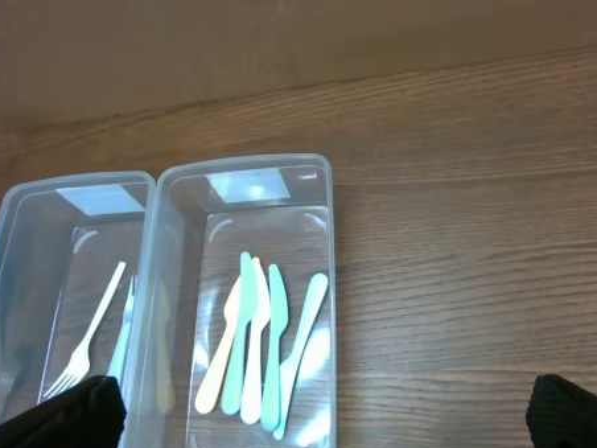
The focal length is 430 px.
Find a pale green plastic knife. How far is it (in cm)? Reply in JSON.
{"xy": [278, 288], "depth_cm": 47.8}
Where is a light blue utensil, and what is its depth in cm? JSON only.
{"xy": [234, 378], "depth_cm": 45.5}
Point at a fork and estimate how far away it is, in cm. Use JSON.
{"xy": [75, 370], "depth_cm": 49.3}
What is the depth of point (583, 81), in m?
0.524
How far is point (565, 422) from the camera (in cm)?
8.0
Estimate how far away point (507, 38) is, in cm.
52.5
